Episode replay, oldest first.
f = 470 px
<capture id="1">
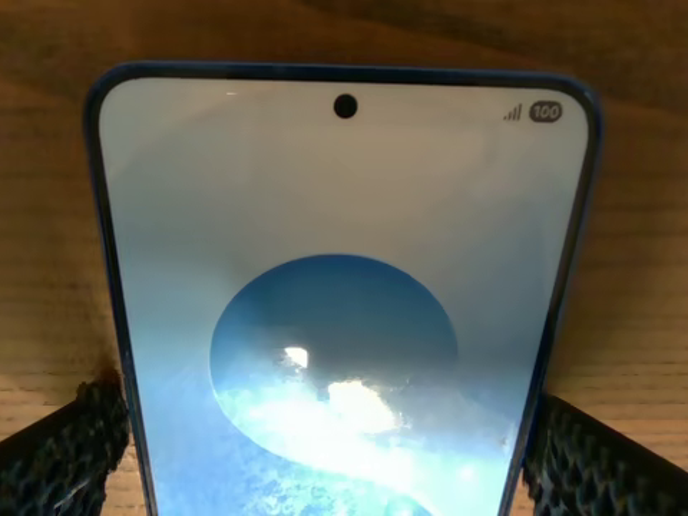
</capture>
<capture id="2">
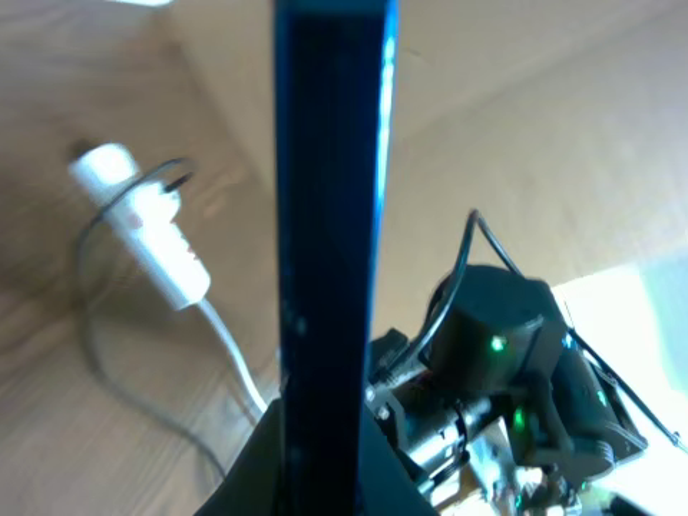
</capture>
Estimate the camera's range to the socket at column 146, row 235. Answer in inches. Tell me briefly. About 20.4 inches.
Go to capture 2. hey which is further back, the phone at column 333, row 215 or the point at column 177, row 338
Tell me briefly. The point at column 177, row 338 is the more distant one.
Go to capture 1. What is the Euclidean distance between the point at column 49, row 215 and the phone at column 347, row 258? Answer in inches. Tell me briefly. Roughly 2.0 inches in a straight line.
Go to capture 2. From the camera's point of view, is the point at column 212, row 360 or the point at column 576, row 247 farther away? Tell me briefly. Probably the point at column 576, row 247.
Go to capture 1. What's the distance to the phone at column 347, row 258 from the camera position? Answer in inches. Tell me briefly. Roughly 2.9 inches.
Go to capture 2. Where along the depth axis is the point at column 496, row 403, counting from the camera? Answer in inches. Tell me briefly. Looks like 12.1 inches.
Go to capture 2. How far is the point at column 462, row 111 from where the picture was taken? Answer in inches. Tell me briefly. Maybe 32.0 inches.
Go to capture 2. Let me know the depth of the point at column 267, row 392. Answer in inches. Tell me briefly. Close to 26.1 inches.
